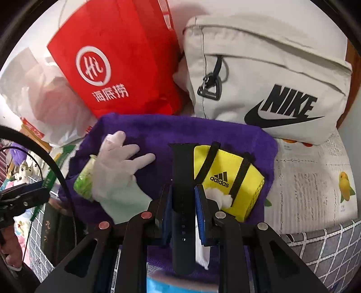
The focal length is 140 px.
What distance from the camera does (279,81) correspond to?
0.423 feet

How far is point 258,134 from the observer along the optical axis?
175 mm

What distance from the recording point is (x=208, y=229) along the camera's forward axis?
0.230ft

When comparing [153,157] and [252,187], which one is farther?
[153,157]

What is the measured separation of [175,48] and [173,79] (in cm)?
6.0

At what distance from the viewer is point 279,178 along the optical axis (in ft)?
0.56

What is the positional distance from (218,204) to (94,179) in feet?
0.53

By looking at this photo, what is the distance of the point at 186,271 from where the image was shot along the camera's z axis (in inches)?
3.46

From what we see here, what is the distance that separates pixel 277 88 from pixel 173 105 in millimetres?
172

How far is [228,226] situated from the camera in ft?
0.22

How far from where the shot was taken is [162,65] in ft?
0.58

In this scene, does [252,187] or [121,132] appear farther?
[121,132]

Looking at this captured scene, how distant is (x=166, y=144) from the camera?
23.1 centimetres

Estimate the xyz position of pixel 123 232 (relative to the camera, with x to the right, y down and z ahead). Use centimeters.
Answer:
(-3.5, 4.7, 6.7)

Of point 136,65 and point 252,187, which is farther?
point 136,65

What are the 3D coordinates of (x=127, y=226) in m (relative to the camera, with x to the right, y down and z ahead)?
(-0.032, 0.041, 0.067)
